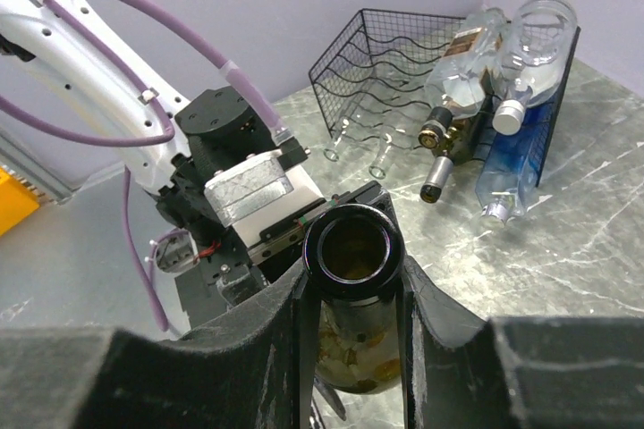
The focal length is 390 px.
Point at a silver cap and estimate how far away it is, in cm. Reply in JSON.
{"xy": [511, 111], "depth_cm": 46.2}
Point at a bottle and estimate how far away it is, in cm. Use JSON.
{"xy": [532, 58], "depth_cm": 52.2}
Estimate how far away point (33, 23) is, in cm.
30.2
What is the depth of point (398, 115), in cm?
73.9
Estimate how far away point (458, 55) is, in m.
0.529
